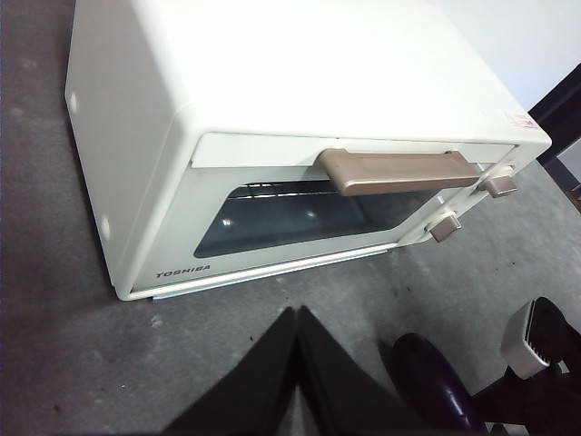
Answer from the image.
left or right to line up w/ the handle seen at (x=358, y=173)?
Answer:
right
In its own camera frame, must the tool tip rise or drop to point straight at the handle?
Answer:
up
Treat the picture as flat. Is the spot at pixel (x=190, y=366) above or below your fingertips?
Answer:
below
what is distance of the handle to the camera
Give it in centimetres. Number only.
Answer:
22.9
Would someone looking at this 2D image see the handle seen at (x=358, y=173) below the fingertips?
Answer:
no
